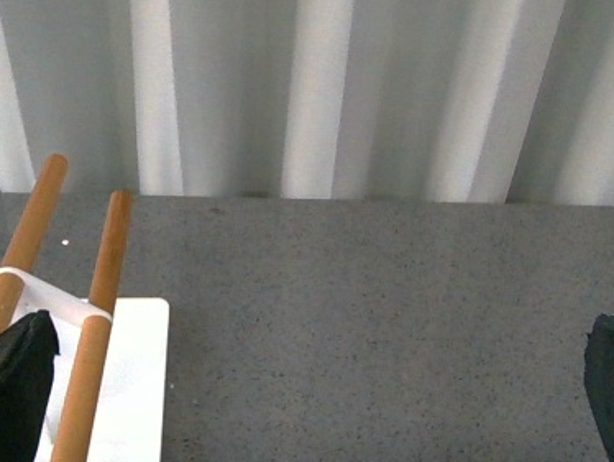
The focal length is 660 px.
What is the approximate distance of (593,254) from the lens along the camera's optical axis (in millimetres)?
629

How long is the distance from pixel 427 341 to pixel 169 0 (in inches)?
13.34

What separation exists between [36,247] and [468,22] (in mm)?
441

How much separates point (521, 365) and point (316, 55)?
12.01 inches

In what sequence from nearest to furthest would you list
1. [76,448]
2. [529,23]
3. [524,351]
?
[76,448] → [524,351] → [529,23]

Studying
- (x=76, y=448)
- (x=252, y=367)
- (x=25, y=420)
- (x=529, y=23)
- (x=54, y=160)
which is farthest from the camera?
(x=529, y=23)

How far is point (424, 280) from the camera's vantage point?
57.1 centimetres

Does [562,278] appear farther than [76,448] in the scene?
Yes

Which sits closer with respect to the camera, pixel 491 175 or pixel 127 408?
pixel 127 408

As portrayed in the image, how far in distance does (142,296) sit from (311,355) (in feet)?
0.477

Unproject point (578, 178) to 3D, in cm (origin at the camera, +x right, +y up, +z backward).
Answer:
(28.2, 5.5, -70.2)

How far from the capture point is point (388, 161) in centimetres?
68.7

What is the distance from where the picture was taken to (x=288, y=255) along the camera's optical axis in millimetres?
584

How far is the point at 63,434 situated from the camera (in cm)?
25.1

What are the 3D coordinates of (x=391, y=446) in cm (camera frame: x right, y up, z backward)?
(5.3, -13.5, -42.4)

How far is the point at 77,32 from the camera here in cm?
57.4

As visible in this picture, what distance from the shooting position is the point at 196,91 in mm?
587

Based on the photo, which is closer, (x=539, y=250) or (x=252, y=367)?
(x=252, y=367)

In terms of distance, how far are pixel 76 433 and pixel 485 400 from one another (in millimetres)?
301

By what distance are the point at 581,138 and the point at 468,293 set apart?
0.775ft

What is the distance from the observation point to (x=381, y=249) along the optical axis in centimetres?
60.4

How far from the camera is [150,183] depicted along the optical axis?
65.5cm

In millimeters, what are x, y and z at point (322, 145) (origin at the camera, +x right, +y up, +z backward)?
(14, 82, -631)
